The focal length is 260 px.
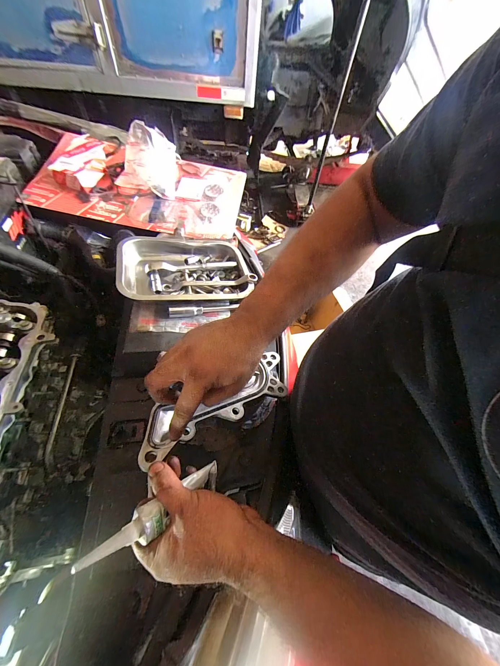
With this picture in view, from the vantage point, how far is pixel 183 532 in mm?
209

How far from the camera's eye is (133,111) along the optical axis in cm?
210.3

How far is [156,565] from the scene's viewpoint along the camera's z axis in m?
0.21

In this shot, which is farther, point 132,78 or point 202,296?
point 132,78

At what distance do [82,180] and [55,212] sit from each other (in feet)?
0.34

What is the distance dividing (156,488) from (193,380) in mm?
104

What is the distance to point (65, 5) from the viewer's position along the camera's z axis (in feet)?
4.64

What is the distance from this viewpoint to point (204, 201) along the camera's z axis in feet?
2.27

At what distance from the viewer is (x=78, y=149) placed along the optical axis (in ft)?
2.17

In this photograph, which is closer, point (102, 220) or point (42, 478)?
point (42, 478)

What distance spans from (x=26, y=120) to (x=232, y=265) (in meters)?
0.78

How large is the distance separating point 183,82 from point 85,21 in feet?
1.88

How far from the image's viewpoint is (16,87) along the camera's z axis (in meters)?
1.67

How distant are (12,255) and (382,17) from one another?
2.76 metres

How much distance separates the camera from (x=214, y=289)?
536 mm

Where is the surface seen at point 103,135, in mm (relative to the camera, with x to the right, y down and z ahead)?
(-454, -612, 792)

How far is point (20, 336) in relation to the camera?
18.03 inches

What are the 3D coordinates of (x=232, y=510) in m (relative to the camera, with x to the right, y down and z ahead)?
(-0.015, 0.155, 0.224)

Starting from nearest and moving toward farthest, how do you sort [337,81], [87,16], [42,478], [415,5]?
[42,478] < [87,16] < [415,5] < [337,81]

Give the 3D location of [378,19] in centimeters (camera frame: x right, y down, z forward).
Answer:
(89.0, -216.7, 176.7)

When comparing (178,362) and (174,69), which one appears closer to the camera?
(178,362)

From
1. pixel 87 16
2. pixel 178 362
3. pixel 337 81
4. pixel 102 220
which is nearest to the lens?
pixel 178 362

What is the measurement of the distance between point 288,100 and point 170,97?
3.119 ft
